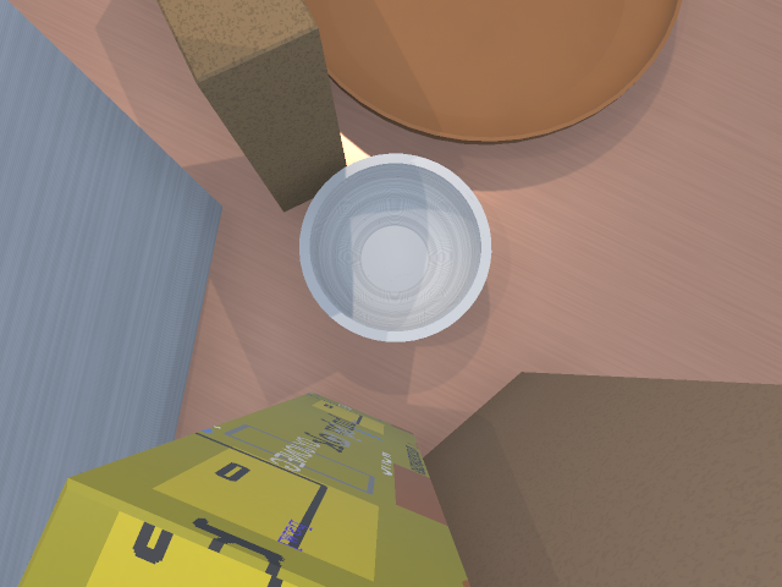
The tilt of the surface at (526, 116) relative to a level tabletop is 23°.
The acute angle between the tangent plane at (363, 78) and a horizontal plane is 24°.
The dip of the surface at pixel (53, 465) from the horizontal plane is 90°.
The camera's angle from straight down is 8°.
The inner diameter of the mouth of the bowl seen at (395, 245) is 8 cm.
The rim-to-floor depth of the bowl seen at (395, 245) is 3 cm.
